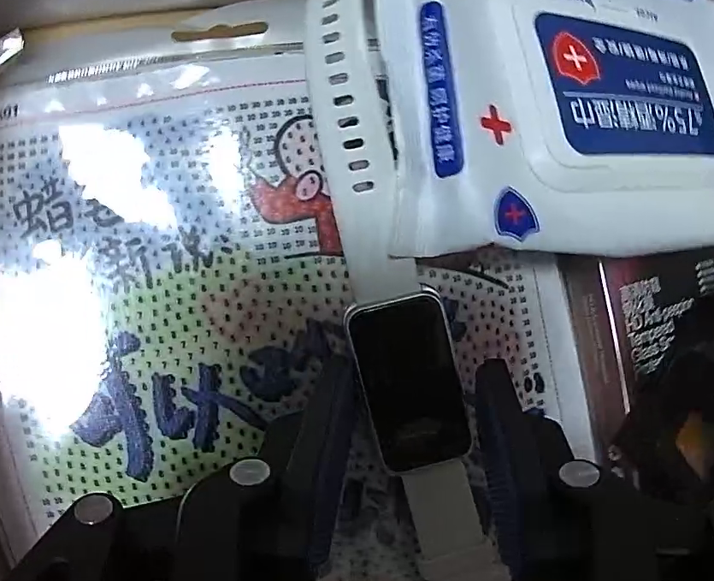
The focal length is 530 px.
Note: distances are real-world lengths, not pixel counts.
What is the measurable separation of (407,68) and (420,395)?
0.08m

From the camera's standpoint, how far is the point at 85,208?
0.13m

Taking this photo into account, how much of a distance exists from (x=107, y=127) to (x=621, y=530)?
14.8 centimetres

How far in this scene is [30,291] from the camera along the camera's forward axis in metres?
0.12

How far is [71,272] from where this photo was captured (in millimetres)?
124

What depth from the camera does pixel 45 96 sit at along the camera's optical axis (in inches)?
4.85

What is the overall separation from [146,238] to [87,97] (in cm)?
4.5

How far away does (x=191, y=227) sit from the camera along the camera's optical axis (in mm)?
133

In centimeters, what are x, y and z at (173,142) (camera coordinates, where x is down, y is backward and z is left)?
(-3.9, -13.3, 5.1)

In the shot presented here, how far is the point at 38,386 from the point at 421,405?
0.10m

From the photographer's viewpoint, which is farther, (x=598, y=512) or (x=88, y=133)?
(x=88, y=133)

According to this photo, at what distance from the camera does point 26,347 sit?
119 millimetres

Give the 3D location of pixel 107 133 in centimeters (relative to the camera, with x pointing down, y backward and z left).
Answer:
(-4.1, -12.8, 7.0)

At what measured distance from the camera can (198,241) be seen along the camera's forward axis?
5.22 inches

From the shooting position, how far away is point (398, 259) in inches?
4.83

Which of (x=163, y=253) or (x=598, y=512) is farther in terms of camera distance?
(x=163, y=253)

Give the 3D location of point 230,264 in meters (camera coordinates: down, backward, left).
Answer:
(-0.006, -0.134, 0.033)

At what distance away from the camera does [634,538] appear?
2.53 inches

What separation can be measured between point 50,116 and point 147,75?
3.1 cm

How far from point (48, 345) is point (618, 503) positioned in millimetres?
133
